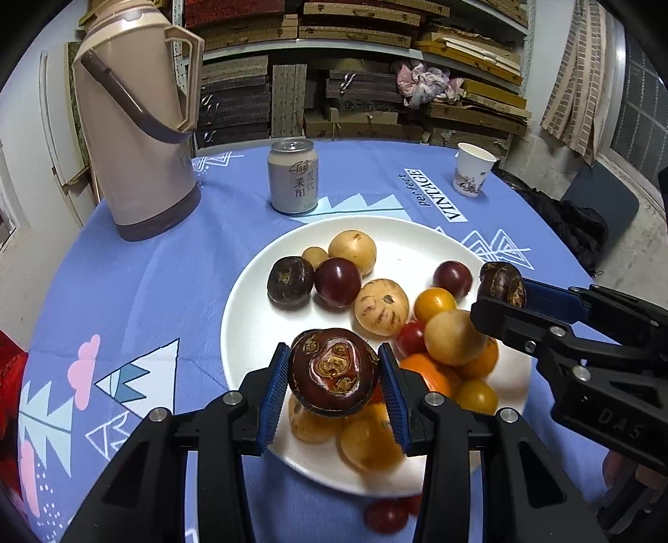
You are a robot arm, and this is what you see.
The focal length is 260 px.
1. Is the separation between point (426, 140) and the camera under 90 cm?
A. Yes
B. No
B
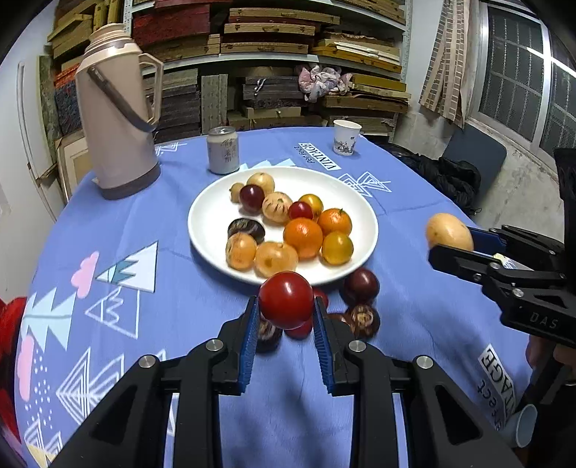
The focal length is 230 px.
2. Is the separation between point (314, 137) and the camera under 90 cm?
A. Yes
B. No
A
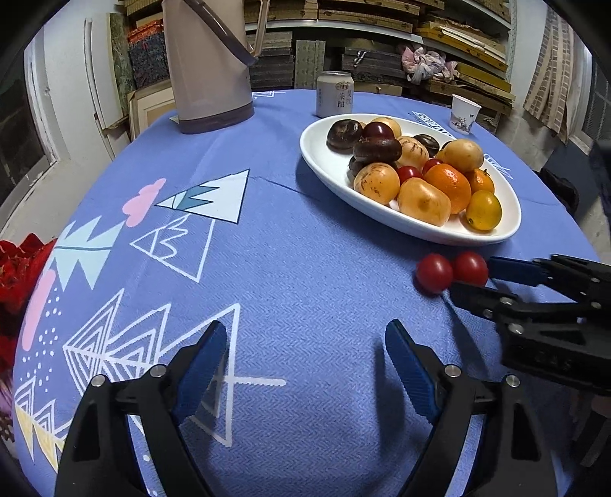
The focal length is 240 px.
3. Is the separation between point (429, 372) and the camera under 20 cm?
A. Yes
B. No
A
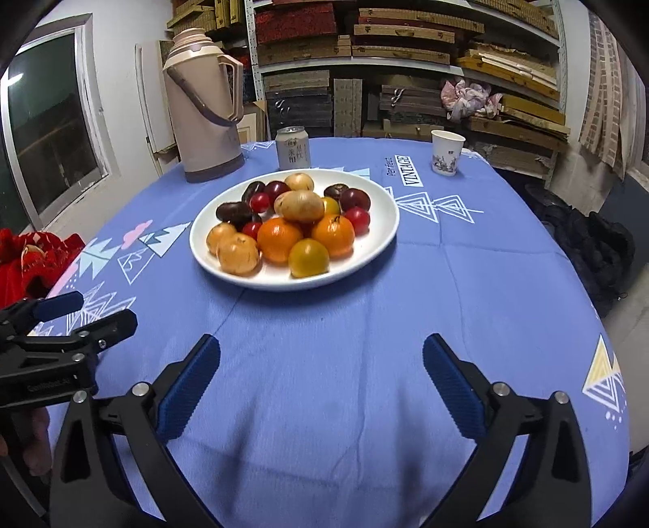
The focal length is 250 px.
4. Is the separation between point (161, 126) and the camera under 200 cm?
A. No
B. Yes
B
